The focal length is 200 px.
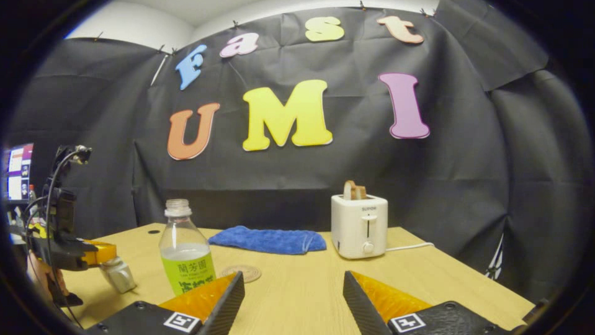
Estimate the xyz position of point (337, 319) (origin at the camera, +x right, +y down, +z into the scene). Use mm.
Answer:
(58, 244, 200)

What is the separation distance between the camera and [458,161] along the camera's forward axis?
53.9cm

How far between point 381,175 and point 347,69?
0.529 m

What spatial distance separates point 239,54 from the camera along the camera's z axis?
3.133ft

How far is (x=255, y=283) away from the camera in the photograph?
32.6cm

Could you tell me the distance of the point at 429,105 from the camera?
596 millimetres

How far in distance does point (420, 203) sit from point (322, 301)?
0.527m

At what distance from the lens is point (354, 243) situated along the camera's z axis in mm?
425

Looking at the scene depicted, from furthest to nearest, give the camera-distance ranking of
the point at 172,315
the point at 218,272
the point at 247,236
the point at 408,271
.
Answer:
the point at 247,236 → the point at 218,272 → the point at 408,271 → the point at 172,315

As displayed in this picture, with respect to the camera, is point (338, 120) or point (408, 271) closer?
point (408, 271)

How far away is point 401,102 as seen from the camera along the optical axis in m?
0.628

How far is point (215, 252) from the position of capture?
0.490 meters

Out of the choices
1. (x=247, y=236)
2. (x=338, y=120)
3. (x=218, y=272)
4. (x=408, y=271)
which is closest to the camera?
(x=408, y=271)

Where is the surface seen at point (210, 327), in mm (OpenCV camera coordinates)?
(-42, 83, 56)

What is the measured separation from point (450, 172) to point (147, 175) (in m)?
1.438

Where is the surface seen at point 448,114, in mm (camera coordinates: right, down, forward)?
(562, -246, 566)

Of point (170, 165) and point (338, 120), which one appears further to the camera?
point (170, 165)

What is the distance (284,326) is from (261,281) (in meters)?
0.158

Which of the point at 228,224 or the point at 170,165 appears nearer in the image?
the point at 228,224

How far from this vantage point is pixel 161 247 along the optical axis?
0.160 meters

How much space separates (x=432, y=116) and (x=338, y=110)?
361 mm

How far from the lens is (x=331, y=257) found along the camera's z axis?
1.515 feet

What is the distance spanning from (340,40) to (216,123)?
2.551 ft
